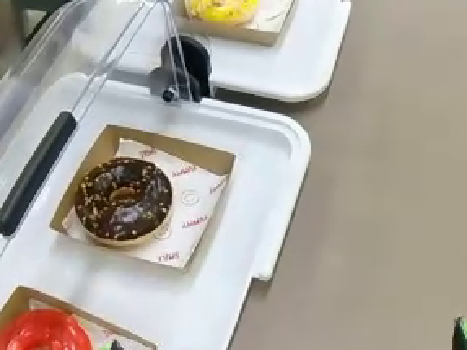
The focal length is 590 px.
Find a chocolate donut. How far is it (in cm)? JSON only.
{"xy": [122, 197], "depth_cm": 54.1}
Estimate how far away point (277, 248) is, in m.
0.52
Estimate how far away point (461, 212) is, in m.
0.56
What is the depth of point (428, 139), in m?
0.61
